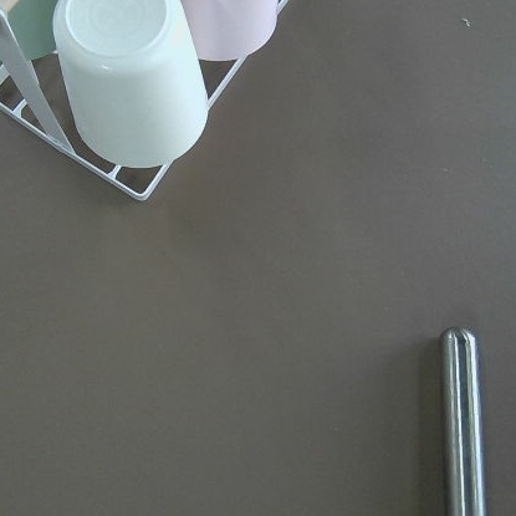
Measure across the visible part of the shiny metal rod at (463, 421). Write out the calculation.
True size ≈ 2.2 cm
Opposite edges: (444, 422), (480, 421)
Apparent size = √((480 − 444)² + (422 − 421)²) = 36 px
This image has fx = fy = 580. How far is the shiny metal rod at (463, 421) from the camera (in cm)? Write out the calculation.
Distance = focal length × true size ÷ apparent size = 580 × 2.2 ÷ 36 = 35.4 cm
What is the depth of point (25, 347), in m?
0.372
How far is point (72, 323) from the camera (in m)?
0.377
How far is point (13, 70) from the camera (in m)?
0.288
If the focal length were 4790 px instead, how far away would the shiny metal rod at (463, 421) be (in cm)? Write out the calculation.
Distance = focal length × true size ÷ apparent size = 4790 × 2.2 ÷ 36 = 292.7 cm
